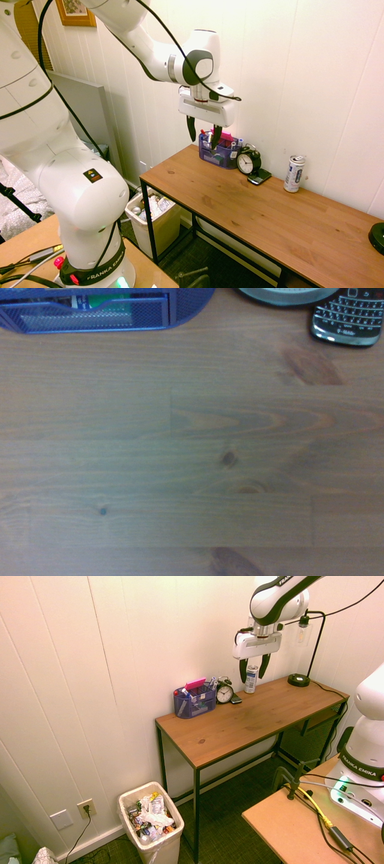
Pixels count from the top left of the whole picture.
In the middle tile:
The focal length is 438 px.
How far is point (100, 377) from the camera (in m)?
0.340
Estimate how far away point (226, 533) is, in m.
0.327
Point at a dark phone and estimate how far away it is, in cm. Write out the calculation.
Position in the image: (350, 318)
Edge pixels: (313, 311), (383, 318)
Size in the image = √((383 - 313)² + (318 - 311)²) = 70 px
True size ≈ 5.1 cm
Depth = focal length × true size / size in the image = 438 × 5.1 / 70 = 31.9 cm
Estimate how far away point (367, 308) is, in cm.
32.7
